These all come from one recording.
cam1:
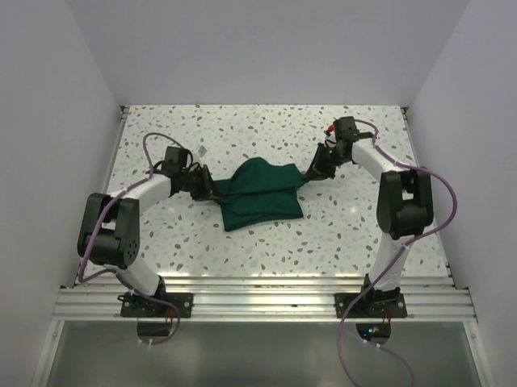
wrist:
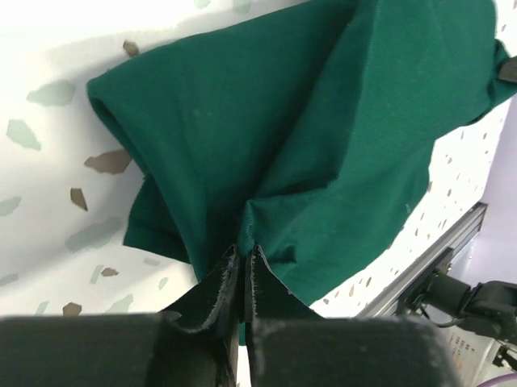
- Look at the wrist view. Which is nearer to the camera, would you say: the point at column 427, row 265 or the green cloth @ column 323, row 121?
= green cloth @ column 323, row 121
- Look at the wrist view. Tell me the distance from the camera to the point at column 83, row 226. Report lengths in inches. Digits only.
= 5.8
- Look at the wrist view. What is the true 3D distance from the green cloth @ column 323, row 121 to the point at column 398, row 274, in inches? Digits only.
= 15.4
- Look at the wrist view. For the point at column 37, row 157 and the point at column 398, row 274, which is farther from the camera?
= point at column 398, row 274
